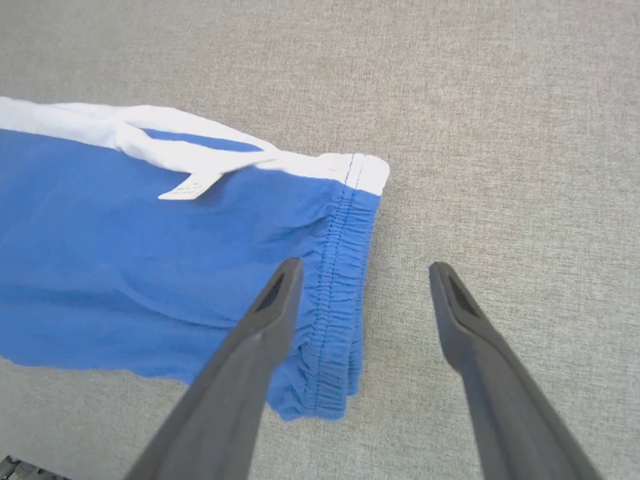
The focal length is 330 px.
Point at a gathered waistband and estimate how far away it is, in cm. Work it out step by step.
Position in the image: (335, 294)
Opposite edges: (325, 417), (348, 189)
Span in pixels = √((348 - 325)² + (417 - 189)²) = 229 px
Actual span ≈ 9.4 cm
Distance from the camera = focal length · actual span / span in pixels = 330 · 9.4 / 229 = 13.5 cm
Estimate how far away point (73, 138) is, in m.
0.208
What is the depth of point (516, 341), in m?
0.158
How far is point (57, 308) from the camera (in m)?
0.180
